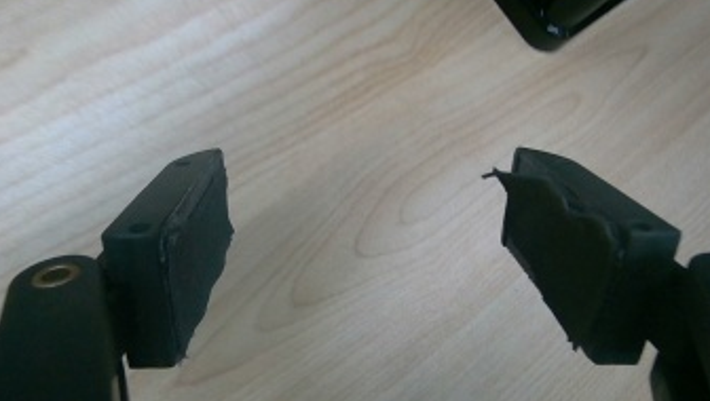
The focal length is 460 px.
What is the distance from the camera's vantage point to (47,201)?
152mm

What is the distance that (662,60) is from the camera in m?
0.224

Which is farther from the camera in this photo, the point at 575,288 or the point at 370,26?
the point at 370,26

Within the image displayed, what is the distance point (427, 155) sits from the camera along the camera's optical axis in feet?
0.615

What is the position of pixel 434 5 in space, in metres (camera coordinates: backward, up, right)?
(-0.200, 0.086, 0.035)

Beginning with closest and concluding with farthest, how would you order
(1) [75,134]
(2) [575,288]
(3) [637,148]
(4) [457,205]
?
(2) [575,288] → (1) [75,134] → (4) [457,205] → (3) [637,148]

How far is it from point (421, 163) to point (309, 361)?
87mm

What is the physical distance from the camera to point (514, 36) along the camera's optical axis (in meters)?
0.207

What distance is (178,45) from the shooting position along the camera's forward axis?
0.171m

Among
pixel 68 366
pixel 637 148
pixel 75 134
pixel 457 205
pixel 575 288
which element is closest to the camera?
pixel 68 366

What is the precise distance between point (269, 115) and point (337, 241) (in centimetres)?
5.5

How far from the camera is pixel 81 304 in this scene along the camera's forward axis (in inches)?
2.52

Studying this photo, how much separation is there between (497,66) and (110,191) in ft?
0.541

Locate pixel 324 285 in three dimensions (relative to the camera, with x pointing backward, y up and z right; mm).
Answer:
(-169, -31, -11)

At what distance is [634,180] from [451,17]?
0.109m

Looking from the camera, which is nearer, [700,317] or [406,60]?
[700,317]

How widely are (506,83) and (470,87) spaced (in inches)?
0.69

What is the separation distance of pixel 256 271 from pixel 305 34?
0.096 meters

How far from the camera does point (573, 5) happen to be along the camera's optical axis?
187 millimetres

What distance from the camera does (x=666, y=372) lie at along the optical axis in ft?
0.216

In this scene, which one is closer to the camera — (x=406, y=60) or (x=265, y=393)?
(x=265, y=393)

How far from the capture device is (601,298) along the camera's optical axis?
0.073 m

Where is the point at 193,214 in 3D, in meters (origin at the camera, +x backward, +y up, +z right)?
(-0.083, -0.002, -0.030)
